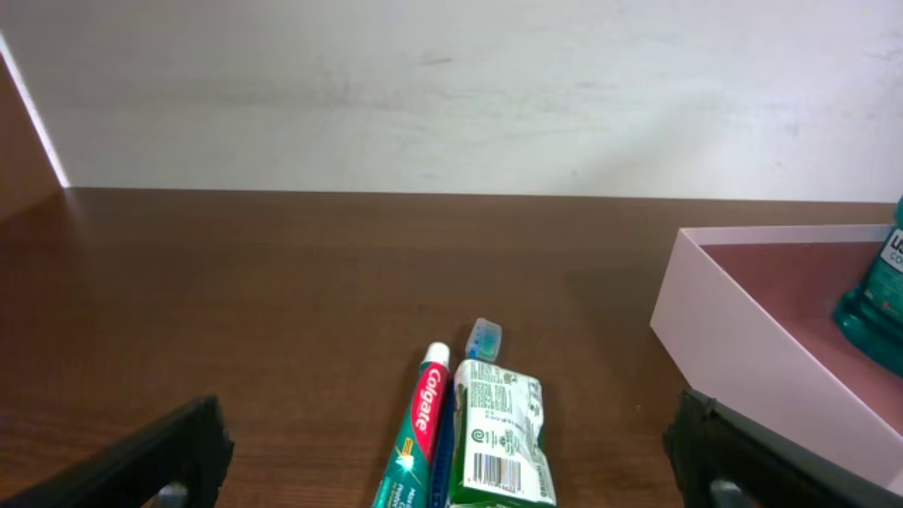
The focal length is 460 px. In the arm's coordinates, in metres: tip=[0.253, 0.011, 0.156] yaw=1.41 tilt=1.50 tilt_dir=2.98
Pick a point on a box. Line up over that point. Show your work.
Box: at (756, 282)
Going straight down, the gripper lands: below the picture
Gap right in the picture ≈ 0.249 m
Gap up in the picture ≈ 0.241 m
Picture right, in the arm's axes = (cos(yaw), sin(yaw)) = (cos(1.41), sin(1.41)) = (0.160, 0.987)
Picture up, in the arm's axes = (-sin(yaw), cos(yaw)) = (-0.987, 0.160)
Move = gap right × picture right + gap up × picture up = 0.249 × (0.160, 0.987) + 0.241 × (-0.987, 0.160) = (-0.198, 0.284) m
Goal = tip + move = (0.253, 0.011) + (-0.198, 0.284) = (0.055, 0.295) m
Length of the move = √((-0.198)² + 0.284²) = 0.346 m
Lined up to begin with (within 0.02 m)? 0.346 ≥ 0.02, so no
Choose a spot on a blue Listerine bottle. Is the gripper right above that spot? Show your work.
Blue Listerine bottle: at (869, 309)
Going straight down, the gripper lands: below the picture
Gap right in the picture ≈ 0.325 m
Gap up in the picture ≈ 0.216 m
Picture right, in the arm's axes = (cos(yaw), sin(yaw)) = (cos(1.41), sin(1.41)) = (0.160, 0.987)
Picture up, in the arm's axes = (-sin(yaw), cos(yaw)) = (-0.987, 0.160)
Move = gap right × picture right + gap up × picture up = 0.325 × (0.160, 0.987) + 0.216 × (-0.987, 0.160) = (-0.161, 0.355) m
Goal = tip + move = (0.253, 0.011) + (-0.161, 0.355) = (0.092, 0.366) m
Length of the move = √((-0.161)² + 0.355²) = 0.390 m
Lined up (within 0.02 m)? 0.390 ≥ 0.02, so no
